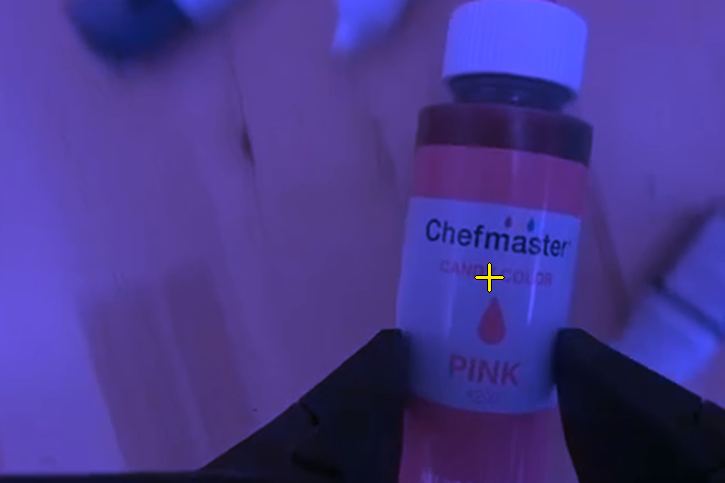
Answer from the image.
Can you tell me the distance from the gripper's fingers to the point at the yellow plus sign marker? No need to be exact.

2 centimetres

